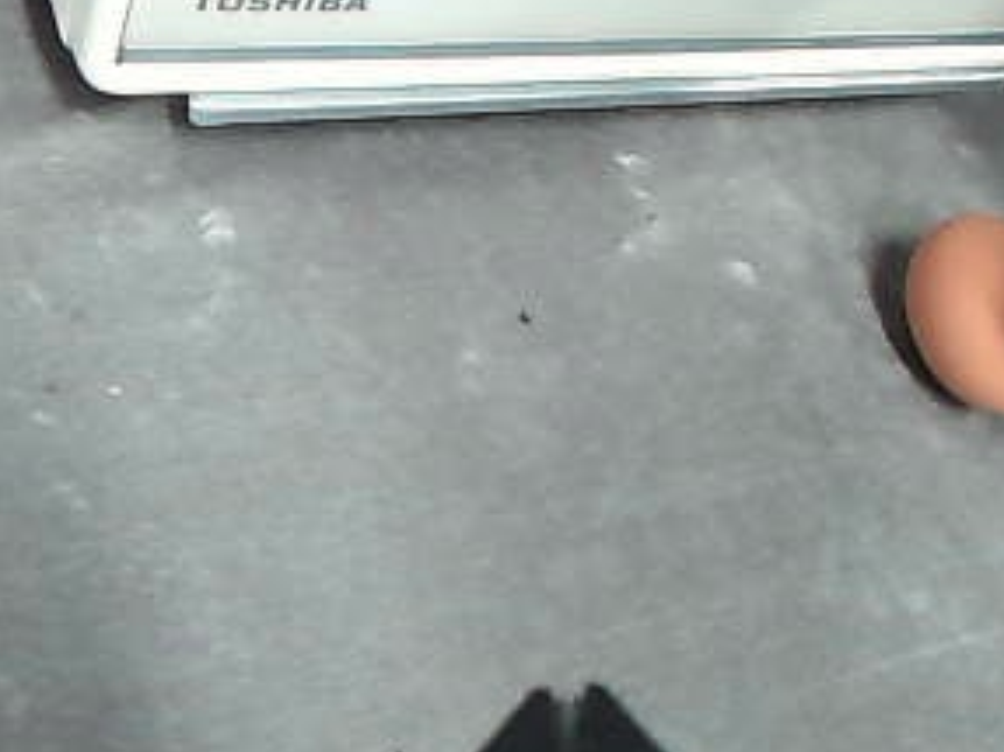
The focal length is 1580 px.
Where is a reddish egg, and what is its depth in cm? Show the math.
Position in the image: (991, 309)
Opposite edges: (993, 218), (993, 410)
Size in pixels = 410 - 218 = 192 px
True size ≈ 5.7 cm
Depth = focal length × true size / size in pixels = 1580 × 5.7 / 192 = 46.9 cm
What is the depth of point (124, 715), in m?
0.317
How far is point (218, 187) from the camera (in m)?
0.393
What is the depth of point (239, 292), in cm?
38.0
